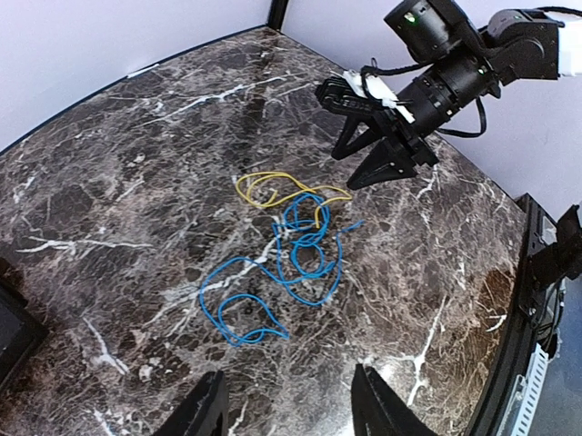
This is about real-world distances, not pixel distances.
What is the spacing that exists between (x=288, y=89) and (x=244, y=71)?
8.8 centimetres

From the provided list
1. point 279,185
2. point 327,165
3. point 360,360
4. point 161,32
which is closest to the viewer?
point 360,360

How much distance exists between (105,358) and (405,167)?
0.356 m

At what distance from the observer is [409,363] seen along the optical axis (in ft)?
1.004

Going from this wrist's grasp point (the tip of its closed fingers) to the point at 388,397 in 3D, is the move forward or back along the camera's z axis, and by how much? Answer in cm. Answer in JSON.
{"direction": "back", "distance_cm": 2.2}

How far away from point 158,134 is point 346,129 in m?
0.248

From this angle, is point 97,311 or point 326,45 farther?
point 326,45

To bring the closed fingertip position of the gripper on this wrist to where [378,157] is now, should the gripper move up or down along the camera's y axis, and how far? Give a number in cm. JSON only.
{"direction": "up", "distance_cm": 11.7}

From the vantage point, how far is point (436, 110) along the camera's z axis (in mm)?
271

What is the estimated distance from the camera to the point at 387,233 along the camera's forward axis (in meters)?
0.393

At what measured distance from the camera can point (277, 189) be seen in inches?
15.32

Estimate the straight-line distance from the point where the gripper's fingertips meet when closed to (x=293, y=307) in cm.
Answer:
22.6

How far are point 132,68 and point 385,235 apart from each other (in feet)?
1.655

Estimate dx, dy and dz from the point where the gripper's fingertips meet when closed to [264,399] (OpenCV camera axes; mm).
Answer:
(-21, 115, 168)

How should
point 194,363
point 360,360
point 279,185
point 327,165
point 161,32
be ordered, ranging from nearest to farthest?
point 194,363 → point 360,360 → point 279,185 → point 327,165 → point 161,32

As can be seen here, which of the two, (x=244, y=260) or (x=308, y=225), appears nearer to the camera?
(x=244, y=260)

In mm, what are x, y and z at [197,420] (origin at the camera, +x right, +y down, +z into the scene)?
(-22, 52, 67)

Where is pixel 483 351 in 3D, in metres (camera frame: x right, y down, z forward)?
(0.266, 0.177, 0.330)

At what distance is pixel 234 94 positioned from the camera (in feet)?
1.542

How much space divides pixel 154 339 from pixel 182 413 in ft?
0.761

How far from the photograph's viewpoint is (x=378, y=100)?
0.269m

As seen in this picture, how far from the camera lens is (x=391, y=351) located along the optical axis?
1.020 ft

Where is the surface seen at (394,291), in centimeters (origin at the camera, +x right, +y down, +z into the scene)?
(13.2, 8.6, 35.1)

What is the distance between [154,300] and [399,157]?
0.928 ft

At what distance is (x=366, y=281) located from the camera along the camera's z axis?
0.350 metres

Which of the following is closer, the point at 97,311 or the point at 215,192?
the point at 97,311

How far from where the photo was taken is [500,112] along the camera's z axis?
0.495 metres
